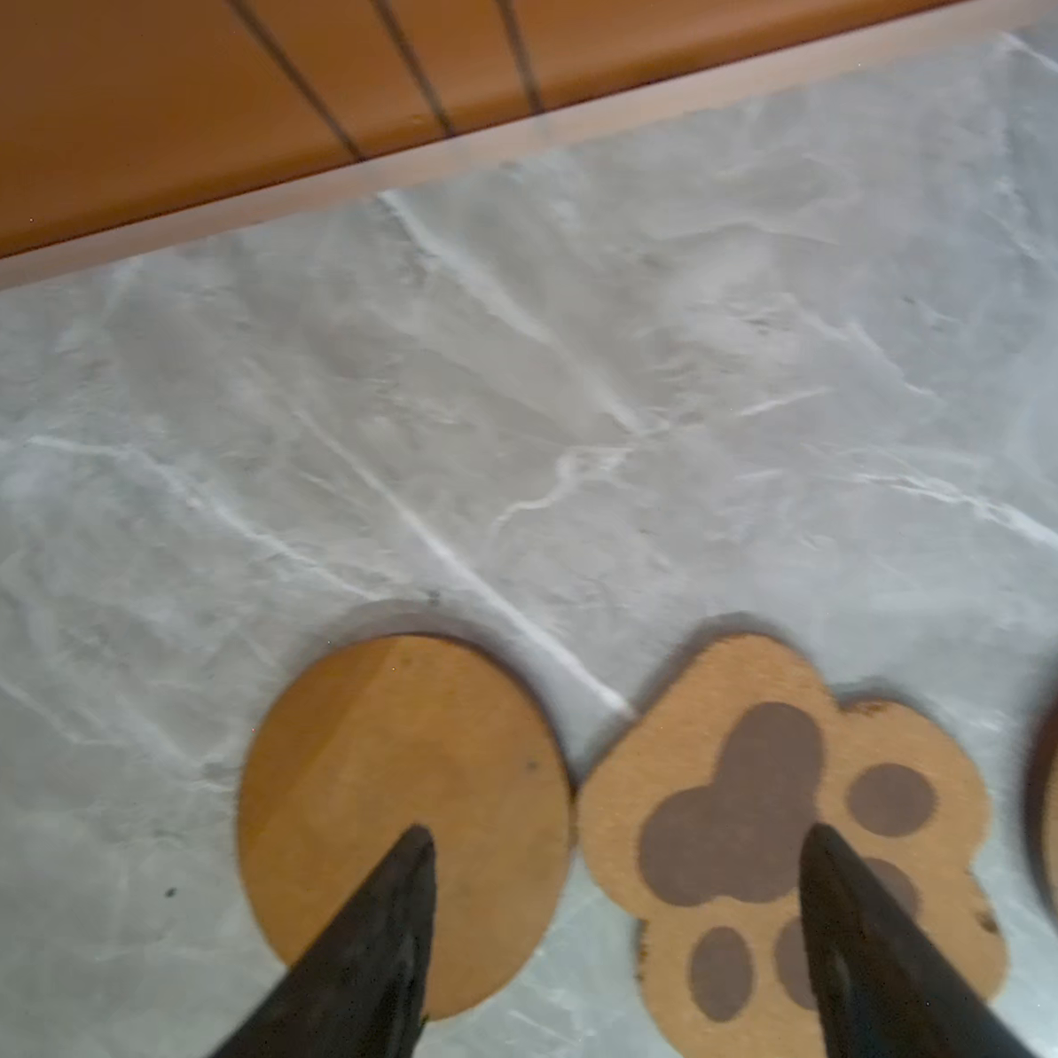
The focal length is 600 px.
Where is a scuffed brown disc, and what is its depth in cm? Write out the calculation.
Location: (406, 737)
Opposite edges: (248, 755), (565, 874)
Apparent size = sqrt((565 - 248)^2 + (874 - 755)^2) = 339 px
Physical size ≈ 10.9 cm
Depth = focal length * physical size / apparent size = 600 * 10.9 / 339 = 19.3 cm
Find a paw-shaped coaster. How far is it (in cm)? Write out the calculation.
Location: (743, 759)
Opposite edges: (627, 909), (975, 769)
Apparent size = sqrt((975 - 627)^2 + (909 - 769)^2) = 375 px
Physical size ≈ 11.0 cm
Depth = focal length * physical size / apparent size = 600 * 11.0 / 375 = 17.6 cm
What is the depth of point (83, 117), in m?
0.196
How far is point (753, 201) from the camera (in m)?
0.196
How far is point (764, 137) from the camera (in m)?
0.197
